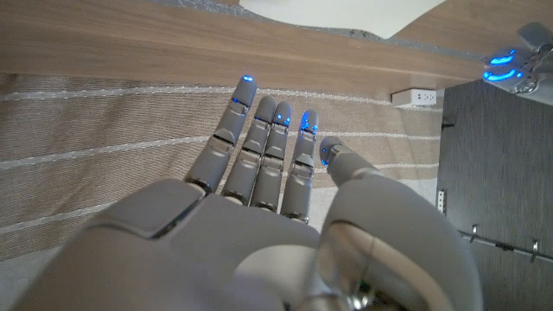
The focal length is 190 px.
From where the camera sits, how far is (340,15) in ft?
0.790

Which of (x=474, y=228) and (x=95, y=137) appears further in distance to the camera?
(x=474, y=228)

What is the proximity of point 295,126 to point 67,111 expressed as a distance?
1.608ft

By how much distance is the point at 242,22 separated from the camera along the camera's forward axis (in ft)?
0.801

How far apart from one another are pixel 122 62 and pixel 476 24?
55.7 cm

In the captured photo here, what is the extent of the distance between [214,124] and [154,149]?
0.141m

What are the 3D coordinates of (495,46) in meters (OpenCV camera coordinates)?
(0.410, -0.204, 0.368)

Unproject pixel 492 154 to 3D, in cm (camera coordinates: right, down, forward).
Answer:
(141.9, -5.0, 128.8)

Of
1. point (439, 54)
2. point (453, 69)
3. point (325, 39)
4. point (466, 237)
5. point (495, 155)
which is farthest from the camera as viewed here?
point (466, 237)

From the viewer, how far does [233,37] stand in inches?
10.79

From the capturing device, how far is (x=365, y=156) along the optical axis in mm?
677

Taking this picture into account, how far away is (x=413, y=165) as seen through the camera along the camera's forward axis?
30.76 inches

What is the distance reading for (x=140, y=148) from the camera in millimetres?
421

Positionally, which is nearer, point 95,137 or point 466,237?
point 95,137

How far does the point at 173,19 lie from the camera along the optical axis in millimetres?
229

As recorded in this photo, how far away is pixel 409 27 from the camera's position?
0.284m

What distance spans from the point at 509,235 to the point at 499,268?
0.771 feet

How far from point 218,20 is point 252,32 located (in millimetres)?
48

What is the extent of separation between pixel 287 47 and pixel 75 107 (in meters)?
0.419

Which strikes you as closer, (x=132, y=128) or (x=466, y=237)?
(x=132, y=128)

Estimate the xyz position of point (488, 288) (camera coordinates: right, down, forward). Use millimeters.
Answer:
(1504, 837, 1395)

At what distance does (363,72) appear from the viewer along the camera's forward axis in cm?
45.3

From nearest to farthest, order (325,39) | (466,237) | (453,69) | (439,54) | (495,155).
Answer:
1. (325,39)
2. (439,54)
3. (453,69)
4. (495,155)
5. (466,237)
